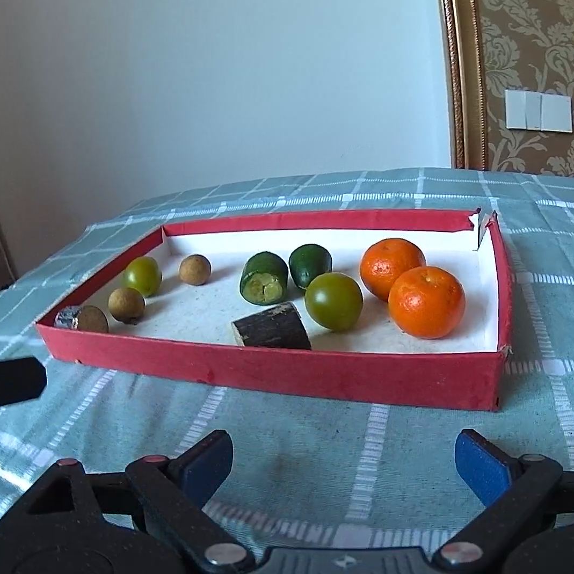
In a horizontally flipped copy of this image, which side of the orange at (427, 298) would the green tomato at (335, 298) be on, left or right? Right
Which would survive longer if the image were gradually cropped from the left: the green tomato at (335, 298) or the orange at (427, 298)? The orange
